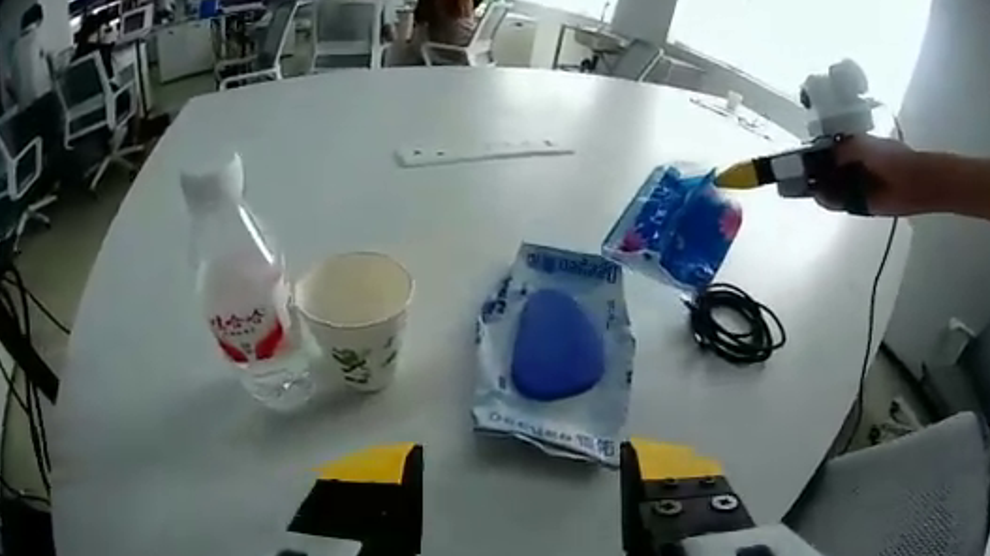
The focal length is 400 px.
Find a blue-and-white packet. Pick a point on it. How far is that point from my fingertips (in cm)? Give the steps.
Where the fingertips would meet: pixel (514, 426), depth ≈ 12.4 cm
Blue-and-white packet: pixel (555, 352), depth ≈ 30.1 cm
Ahead = object depth − fingertip depth = 30.1 − 12.4 = 17.7 cm
Right of the fingertips ≈ 2.8 cm
Down from the fingertips ≈ 1.0 cm
Total distance = √(ahead² + right² + down²) = √(17.7² + 2.8² + 1.0²) = 17.9 cm
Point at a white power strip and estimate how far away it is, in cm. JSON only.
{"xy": [483, 153], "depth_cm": 57.0}
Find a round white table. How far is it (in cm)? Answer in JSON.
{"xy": [455, 521], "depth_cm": 20.0}
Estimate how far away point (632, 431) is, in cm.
26.8
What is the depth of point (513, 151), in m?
0.592
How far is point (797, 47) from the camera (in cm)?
178.4
